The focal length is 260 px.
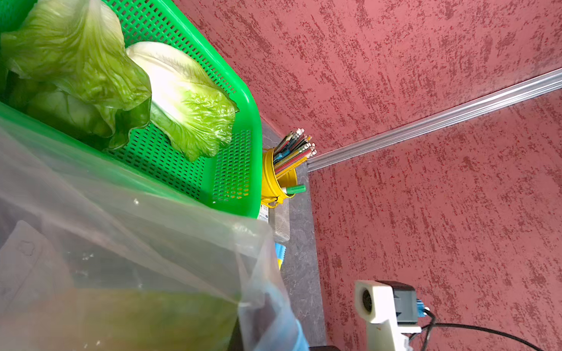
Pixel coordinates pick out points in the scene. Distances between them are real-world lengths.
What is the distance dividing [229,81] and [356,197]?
601 mm

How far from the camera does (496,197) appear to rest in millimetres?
709

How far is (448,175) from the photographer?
0.777 metres

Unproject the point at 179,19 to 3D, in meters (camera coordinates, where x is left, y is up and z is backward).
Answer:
(0.151, 0.217, -0.356)

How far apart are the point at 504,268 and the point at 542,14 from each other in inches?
20.30

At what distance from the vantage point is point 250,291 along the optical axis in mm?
93

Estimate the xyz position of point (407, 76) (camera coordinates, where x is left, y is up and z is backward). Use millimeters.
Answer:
(-313, 235, -667)

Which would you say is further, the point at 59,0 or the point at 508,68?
the point at 508,68

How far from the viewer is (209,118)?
14.85 inches

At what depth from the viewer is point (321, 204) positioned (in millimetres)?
948

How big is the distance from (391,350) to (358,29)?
20.63 inches

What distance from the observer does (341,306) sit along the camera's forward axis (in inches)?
31.59

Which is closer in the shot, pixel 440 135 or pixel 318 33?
pixel 318 33

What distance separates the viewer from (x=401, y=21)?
0.532 metres

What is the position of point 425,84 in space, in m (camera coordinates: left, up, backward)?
(-0.372, 0.225, -0.700)

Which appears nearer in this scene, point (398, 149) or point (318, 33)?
point (318, 33)

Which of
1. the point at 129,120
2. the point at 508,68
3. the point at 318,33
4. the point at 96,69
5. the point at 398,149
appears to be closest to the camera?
the point at 96,69

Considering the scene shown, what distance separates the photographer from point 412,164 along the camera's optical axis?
83.8 cm

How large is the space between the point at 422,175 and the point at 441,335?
15.25 inches

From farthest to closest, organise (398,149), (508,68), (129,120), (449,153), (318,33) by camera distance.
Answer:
(398,149) > (449,153) > (508,68) > (318,33) > (129,120)

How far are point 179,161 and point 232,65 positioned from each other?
29.0 centimetres

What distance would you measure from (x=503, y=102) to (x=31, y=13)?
100.1cm

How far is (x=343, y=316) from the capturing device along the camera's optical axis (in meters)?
0.791
